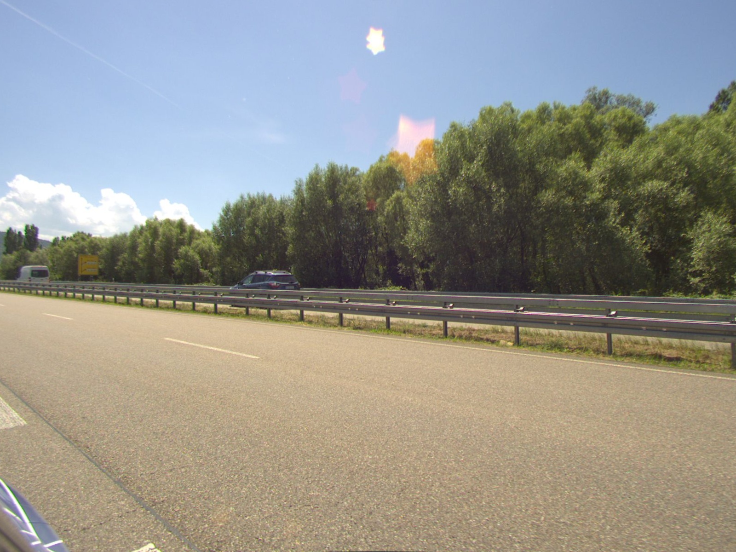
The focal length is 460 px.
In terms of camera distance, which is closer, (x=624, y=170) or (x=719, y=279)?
(x=719, y=279)

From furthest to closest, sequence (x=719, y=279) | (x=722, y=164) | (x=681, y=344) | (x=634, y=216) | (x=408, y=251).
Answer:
(x=408, y=251) > (x=634, y=216) > (x=722, y=164) > (x=719, y=279) > (x=681, y=344)

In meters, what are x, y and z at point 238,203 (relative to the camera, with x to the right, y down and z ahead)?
(-14.79, -8.10, 52.73)

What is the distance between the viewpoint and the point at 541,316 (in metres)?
9.71

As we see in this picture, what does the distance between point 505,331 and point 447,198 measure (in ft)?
59.4

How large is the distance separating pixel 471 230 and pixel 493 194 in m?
4.18

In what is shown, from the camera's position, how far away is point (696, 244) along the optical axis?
76.7 ft

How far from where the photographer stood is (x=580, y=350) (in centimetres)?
955

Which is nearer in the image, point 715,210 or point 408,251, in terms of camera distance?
point 715,210

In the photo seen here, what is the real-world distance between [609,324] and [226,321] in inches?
487

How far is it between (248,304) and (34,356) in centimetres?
882

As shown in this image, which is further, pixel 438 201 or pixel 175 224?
pixel 175 224

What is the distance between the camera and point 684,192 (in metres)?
25.8

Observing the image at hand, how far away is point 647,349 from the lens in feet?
29.6

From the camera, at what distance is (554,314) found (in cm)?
1012

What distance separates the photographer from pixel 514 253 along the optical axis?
106 feet

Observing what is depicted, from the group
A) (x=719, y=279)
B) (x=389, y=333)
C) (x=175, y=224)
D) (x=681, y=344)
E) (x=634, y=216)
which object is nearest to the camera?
(x=681, y=344)

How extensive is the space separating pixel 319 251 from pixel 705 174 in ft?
95.5

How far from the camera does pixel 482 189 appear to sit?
2893 cm

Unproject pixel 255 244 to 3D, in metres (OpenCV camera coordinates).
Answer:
(-12.02, -3.21, 49.14)

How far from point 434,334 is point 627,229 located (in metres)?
21.1

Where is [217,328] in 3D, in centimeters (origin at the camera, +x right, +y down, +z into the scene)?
(-455, 153, 1403)

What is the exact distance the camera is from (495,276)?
2931 centimetres
